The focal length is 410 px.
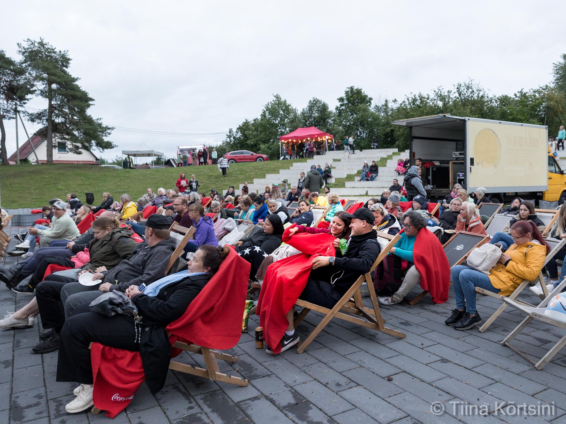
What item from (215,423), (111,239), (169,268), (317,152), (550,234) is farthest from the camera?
(317,152)

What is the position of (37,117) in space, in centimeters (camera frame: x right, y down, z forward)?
(-1853, -712, 3119)

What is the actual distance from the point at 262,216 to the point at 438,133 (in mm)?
7872

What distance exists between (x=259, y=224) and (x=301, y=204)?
1.27 metres

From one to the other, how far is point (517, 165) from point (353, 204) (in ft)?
20.1

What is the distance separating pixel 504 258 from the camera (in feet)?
13.7

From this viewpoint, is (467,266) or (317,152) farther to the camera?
(317,152)

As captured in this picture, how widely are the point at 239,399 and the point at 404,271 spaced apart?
3006mm

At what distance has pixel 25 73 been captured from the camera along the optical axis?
29962 mm

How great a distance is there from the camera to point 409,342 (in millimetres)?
3780

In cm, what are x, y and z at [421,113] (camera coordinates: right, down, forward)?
(1116, -791, 3278)

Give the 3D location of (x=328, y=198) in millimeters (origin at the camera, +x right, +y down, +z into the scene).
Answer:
(955, -274, 8557)

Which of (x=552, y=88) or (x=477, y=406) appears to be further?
(x=552, y=88)

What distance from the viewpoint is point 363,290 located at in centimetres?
575

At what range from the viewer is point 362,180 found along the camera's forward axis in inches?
862

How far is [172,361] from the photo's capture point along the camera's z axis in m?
2.92

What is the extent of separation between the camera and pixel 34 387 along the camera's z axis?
10.1 ft

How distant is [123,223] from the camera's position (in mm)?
6498

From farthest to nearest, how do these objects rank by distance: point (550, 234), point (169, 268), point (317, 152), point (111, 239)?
point (317, 152)
point (550, 234)
point (111, 239)
point (169, 268)

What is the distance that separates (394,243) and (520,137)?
408 inches

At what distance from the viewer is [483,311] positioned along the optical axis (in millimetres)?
4612

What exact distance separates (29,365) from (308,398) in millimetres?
2377

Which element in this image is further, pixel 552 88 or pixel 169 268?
pixel 552 88
